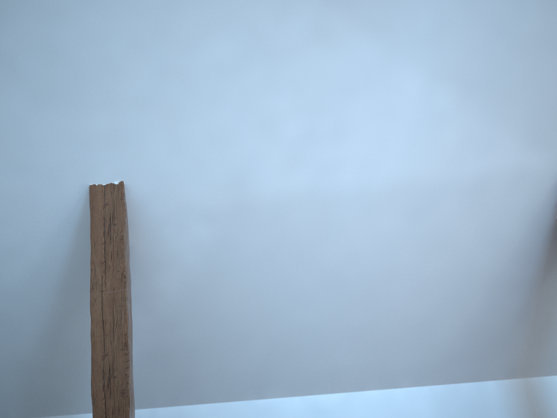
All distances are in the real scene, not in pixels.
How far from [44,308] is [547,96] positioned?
2521 mm

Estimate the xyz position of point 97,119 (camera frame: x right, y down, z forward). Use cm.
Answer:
(-77, -38, 252)

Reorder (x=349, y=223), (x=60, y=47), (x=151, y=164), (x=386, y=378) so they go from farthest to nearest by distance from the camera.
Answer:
(x=386, y=378), (x=349, y=223), (x=151, y=164), (x=60, y=47)

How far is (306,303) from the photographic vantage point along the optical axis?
294 centimetres

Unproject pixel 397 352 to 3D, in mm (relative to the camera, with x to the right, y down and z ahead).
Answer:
(617, 749, 3114)

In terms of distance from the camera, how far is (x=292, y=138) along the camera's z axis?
2.66 metres

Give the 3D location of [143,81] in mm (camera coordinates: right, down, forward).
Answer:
(-564, -533, 2493)

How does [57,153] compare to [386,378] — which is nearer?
[57,153]

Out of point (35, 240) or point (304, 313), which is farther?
point (304, 313)

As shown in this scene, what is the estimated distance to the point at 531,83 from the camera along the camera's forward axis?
2.73m

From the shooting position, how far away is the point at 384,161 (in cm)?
275

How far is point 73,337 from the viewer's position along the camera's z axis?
2.84m

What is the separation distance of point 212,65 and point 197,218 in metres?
0.69

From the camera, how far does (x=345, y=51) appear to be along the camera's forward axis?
2565 millimetres

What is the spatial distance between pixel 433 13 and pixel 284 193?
1.00 metres

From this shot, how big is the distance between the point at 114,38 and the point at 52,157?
1.88 feet

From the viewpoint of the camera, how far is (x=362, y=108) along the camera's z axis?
2.66 metres

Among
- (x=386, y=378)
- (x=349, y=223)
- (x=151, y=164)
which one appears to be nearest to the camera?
(x=151, y=164)

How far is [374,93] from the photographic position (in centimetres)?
264

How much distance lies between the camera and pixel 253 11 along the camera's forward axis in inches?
97.0

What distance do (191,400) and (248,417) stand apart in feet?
1.00

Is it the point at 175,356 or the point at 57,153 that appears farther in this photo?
the point at 175,356

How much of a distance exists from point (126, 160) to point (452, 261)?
164cm
